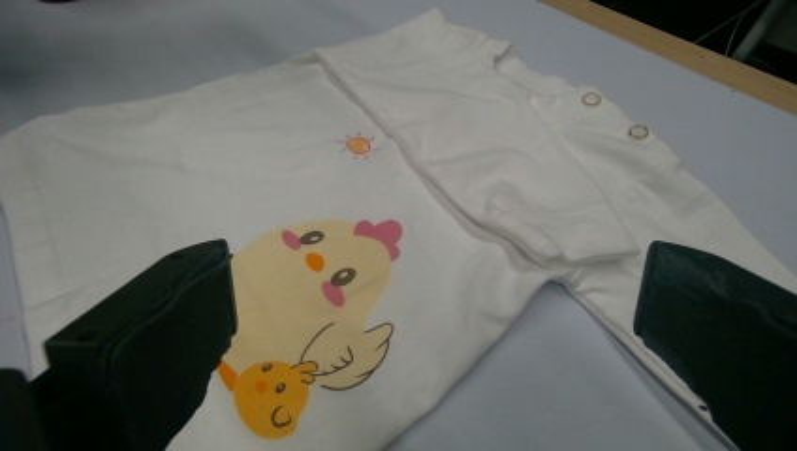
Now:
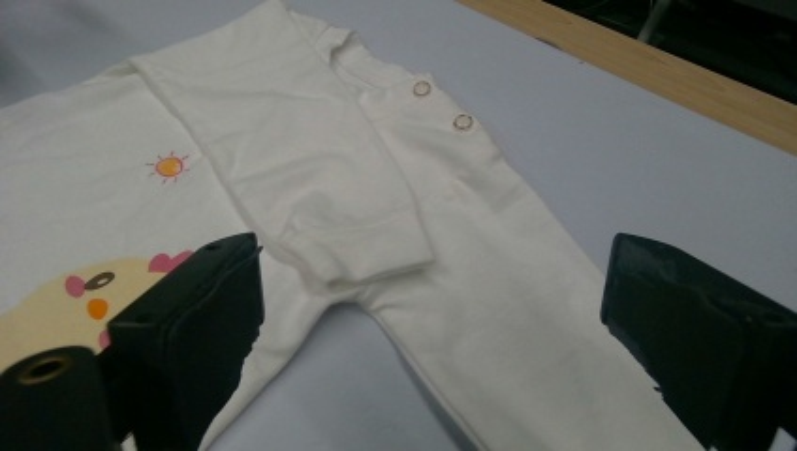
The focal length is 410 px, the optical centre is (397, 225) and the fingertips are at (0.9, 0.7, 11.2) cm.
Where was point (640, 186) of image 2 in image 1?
out of view
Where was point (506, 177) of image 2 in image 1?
[691, 185]
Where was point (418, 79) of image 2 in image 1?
[586, 91]
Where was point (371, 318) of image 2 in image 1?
[575, 300]
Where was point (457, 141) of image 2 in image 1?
[635, 149]
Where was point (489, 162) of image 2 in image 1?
[673, 170]
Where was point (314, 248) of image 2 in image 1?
[527, 228]
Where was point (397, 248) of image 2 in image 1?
[601, 237]
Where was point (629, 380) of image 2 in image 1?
out of view
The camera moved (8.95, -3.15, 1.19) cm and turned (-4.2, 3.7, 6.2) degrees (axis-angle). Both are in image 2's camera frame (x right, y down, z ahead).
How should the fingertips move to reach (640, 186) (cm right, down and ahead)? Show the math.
Same point in image 1: out of view, so can't triangulate
Depth ≈ 24.8 cm
Right of the camera = (x - centre x) × depth / focal length = (640 - 397) × 24.8 / 410 = 14.7 cm
Down from the camera = (y - centre y) × depth / focal length = (186 - 225) × 24.8 / 410 = -2.4 cm
Offset = (right, down, depth) - fingertips = (14.7, -2.4, 24.8) - (0.9, 0.7, 11.2) = (13.8, -3.1, 13.6) cm
Between the fingers? no
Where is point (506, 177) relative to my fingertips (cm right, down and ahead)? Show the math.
Same point in image 1: (691, 185)
Lens distortion: small
With the camera's turn undone = (691, 185) rotated by (4.2, -3.7, -6.2) degrees = (649, 127)
Parallax in x = 649 - 506 = 143 px
Pixels from centre = 649 - 397 = 252 px
Depth = (focal length × move right - pixels from centre × move ahead) / parallax = (410 × 8.95 - 252 × 1.19) / 143 = (3669.5 - 299.88) / 143 = 3369.62 / 143 = 23.6 cm
Right of the camera = (x - centre x) × depth / focal length = (506 - 397) × 23.6 / 410 = 6.3 cm
Down from the camera = (y - centre y) × depth / focal length = (177 - 225) × 23.6 / 410 = -2.8 cm
Offset = (right, down, depth) - fingertips = (6.3, -2.8, 23.6) - (0.9, 0.7, 11.2) = (5.4, -3.5, 12.4) cm
Between the fingers? no
